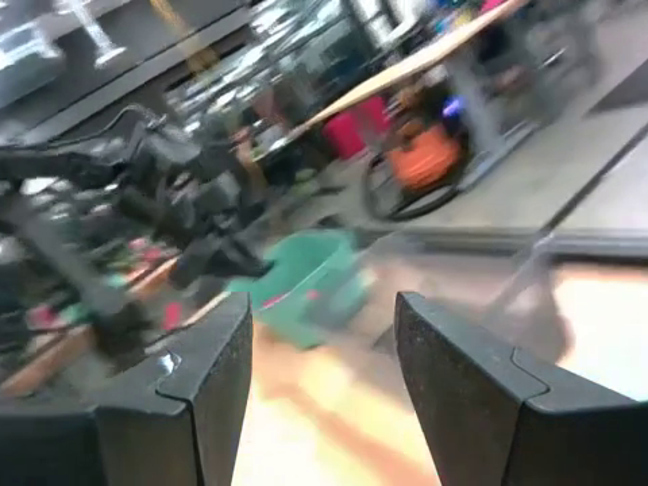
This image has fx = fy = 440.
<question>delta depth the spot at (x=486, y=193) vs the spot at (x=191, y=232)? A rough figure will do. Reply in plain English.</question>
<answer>7 feet farther.</answer>
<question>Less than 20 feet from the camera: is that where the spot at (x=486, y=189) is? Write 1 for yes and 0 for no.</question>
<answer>1</answer>
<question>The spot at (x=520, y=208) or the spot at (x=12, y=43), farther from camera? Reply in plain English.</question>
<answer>It's the spot at (x=12, y=43).</answer>
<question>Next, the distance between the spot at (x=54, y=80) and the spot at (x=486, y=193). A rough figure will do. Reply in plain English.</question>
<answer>My estimate is 12 feet.</answer>
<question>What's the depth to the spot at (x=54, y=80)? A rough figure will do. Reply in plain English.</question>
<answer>It's about 12 feet away.</answer>
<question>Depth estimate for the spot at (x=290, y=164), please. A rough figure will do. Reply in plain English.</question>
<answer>14 feet.</answer>
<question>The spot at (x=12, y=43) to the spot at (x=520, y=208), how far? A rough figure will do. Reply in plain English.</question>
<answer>Estimated: 14 feet.</answer>
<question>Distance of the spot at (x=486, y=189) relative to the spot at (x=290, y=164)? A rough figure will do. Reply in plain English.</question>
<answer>It comes to 7 feet.</answer>
